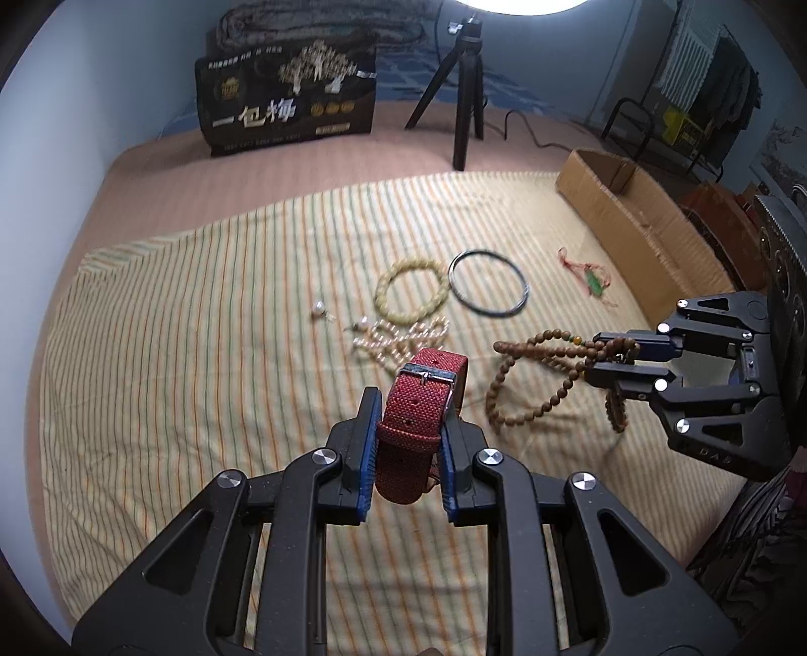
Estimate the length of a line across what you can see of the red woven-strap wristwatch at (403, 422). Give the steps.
Actual size ≈ 2.0 cm
Opposite edges: (383, 416), (440, 433)
Apparent size = sqrt((440 - 383)^2 + (433 - 416)^2) = 59 px
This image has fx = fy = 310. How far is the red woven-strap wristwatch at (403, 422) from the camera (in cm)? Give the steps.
Distance = focal length * actual size / apparent size = 310 * 2.0 / 59 = 10.5 cm
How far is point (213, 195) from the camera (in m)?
0.282
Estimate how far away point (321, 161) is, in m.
0.330
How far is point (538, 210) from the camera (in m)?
0.319
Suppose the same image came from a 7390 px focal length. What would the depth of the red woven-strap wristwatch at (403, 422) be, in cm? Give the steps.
Distance = focal length * actual size / apparent size = 7390 * 2.0 / 59 = 250.5 cm
